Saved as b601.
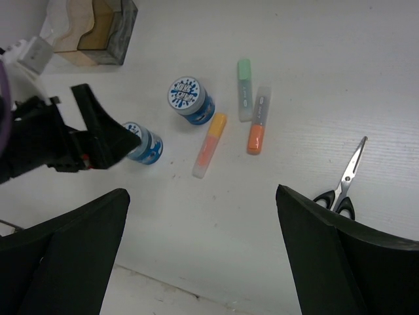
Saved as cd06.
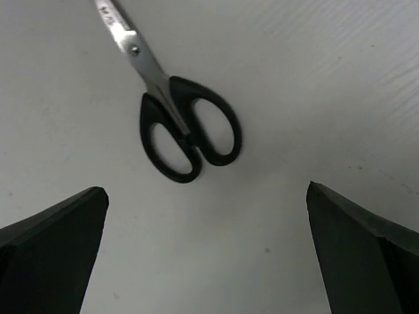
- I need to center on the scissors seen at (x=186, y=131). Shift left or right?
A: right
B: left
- B
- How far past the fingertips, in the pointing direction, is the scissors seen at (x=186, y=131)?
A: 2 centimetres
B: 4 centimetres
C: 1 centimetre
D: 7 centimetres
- D
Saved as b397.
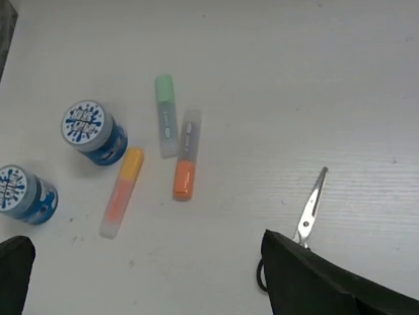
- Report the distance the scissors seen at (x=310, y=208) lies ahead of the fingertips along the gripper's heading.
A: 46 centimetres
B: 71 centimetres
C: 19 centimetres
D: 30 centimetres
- C
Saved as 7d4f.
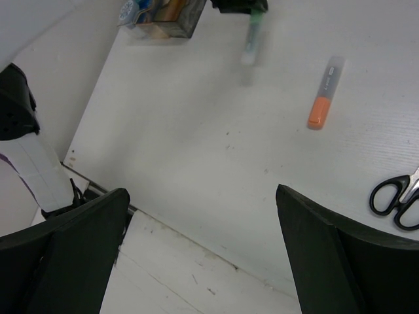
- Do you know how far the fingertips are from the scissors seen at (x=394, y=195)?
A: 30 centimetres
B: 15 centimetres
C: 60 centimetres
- A
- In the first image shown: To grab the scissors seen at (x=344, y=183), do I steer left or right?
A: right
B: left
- A
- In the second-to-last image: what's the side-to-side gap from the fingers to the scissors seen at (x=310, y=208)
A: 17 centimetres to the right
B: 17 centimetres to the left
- A
